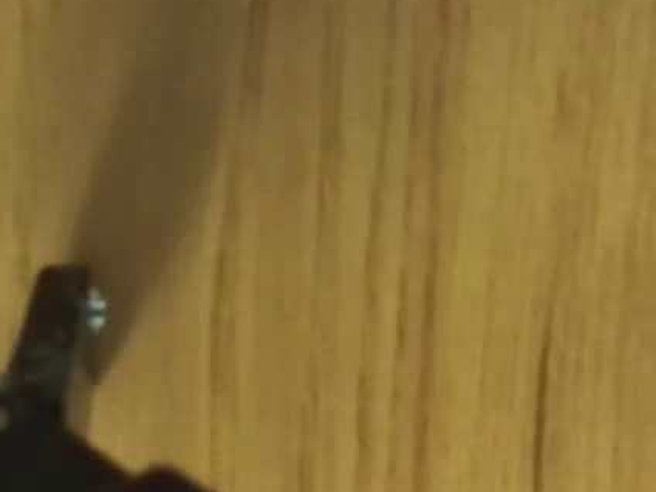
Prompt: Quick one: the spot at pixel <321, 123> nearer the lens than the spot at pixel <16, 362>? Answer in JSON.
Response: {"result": false}

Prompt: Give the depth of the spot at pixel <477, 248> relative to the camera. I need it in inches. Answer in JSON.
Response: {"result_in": 6.9}

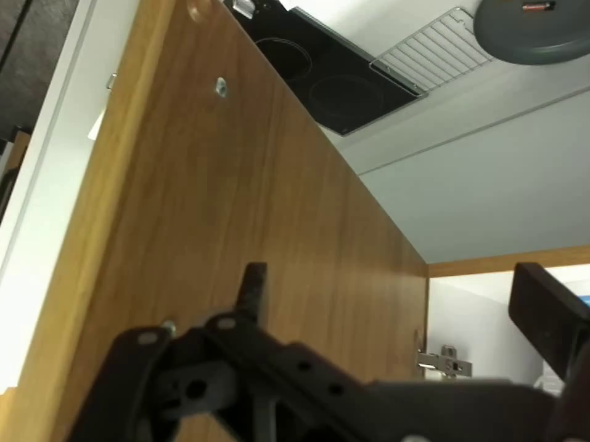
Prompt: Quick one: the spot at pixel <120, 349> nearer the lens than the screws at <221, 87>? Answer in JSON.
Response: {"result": true}

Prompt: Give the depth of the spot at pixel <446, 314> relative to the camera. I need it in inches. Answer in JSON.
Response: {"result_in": 20.9}

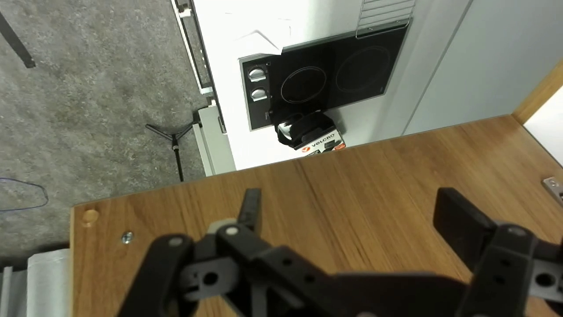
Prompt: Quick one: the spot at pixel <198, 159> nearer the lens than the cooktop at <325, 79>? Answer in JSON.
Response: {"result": false}

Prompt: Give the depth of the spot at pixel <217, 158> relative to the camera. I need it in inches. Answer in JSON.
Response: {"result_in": 69.8}

